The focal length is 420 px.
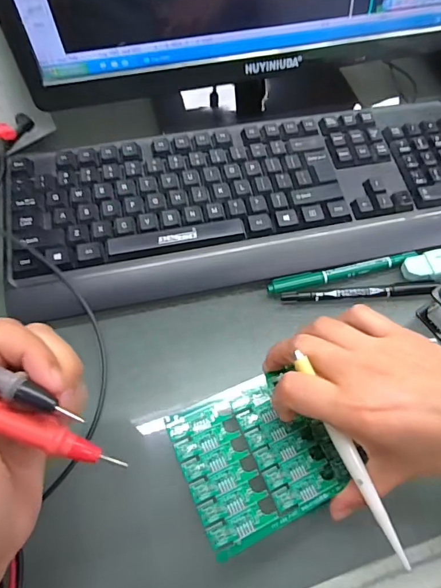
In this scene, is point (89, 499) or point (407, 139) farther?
point (407, 139)

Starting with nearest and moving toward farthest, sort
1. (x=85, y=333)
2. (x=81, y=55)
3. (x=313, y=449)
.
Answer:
(x=313, y=449)
(x=85, y=333)
(x=81, y=55)

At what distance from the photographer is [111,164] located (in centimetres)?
38.4

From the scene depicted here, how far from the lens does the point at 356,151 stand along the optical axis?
15.42 inches

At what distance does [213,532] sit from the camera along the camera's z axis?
9.63 inches

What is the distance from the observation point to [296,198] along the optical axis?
370 mm

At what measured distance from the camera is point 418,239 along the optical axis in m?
0.369

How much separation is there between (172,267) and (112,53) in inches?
7.71

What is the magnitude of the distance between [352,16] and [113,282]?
0.327 metres

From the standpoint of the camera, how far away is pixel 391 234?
0.368m

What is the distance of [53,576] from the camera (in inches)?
10.47

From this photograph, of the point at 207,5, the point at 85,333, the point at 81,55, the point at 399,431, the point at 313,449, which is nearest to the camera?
the point at 399,431

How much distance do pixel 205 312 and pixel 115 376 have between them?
87mm

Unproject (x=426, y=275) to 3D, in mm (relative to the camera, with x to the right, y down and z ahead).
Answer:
(178, -16, 352)

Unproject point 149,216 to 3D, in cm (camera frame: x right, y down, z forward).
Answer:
(-5.9, -6.6, 36.3)

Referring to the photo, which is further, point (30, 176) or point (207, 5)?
point (207, 5)

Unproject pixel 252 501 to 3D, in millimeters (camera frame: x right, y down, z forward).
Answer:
(20, 125, 255)

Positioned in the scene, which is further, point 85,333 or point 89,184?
point 89,184

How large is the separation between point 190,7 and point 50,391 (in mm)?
614

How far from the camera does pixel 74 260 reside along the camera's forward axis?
0.347m

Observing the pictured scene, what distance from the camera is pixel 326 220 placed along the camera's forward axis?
0.363 meters

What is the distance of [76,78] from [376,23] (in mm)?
286

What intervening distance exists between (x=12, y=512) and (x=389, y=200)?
351 millimetres
